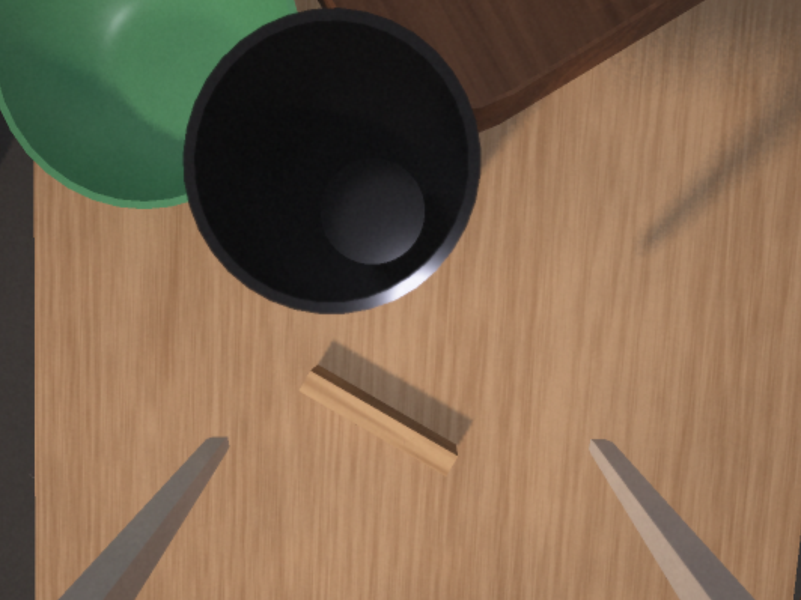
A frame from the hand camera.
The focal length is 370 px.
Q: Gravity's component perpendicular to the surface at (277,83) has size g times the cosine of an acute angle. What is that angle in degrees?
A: 81
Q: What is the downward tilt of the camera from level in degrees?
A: 84
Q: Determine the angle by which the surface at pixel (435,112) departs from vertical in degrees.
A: 9
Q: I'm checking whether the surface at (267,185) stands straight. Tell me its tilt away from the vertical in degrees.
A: 9
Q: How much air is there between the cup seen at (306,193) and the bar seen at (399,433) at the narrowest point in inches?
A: 1.8
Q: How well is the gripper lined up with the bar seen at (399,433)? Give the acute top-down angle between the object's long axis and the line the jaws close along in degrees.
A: 29
